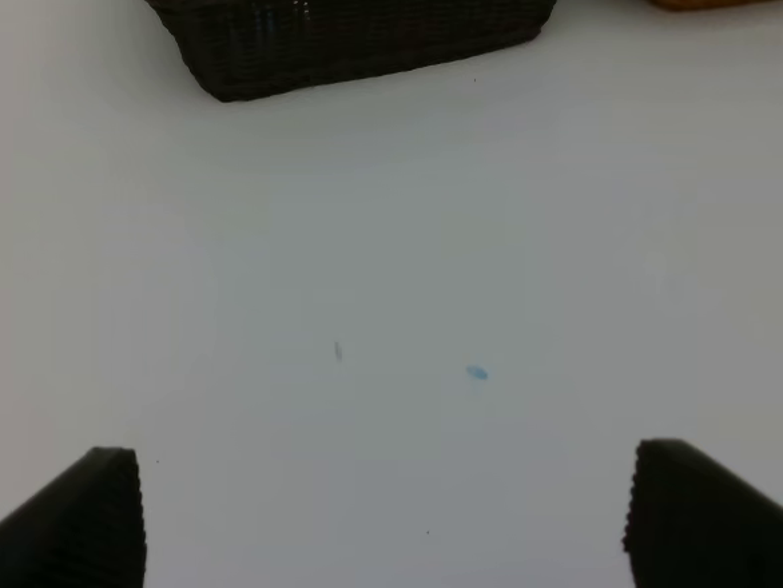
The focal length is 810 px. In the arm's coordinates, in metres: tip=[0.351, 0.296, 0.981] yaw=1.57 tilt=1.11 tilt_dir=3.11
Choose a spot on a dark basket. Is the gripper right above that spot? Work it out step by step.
Dark basket: pixel (369, 28)
Spot straight below the gripper: below the picture
Error right in the picture ≈ 0.016 m
Error up in the picture ≈ 0.375 m
Picture right, in the arm's axes = (cos(yaw), sin(yaw)) = (cos(1.57), sin(1.57)) = (0.001, 1.000)
Picture up, in the arm's axes = (-sin(yaw), cos(yaw)) = (-1.000, 0.001)
Move = error right × picture right + error up × picture up = 0.016 × (0.001, 1.000) + 0.375 × (-1.000, 0.001) = (-0.375, 0.016) m
Goal = tip + move = (0.351, 0.296) + (-0.375, 0.016) = (-0.024, 0.312) m
Length of the move = √((-0.375)² + 0.016²) = 0.375 m
Lined up (within 0.02 m)? 0.375 ≥ 0.02, so no
